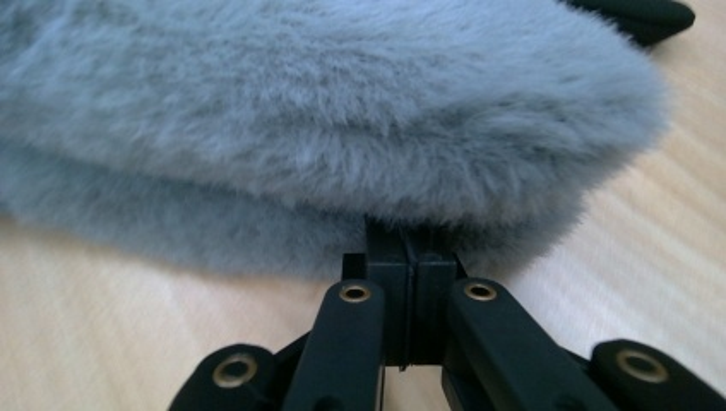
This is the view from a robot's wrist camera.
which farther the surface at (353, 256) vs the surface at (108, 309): the surface at (108, 309)
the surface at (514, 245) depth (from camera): 9cm
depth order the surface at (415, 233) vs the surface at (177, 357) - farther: the surface at (177, 357)
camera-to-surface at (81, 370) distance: 11cm
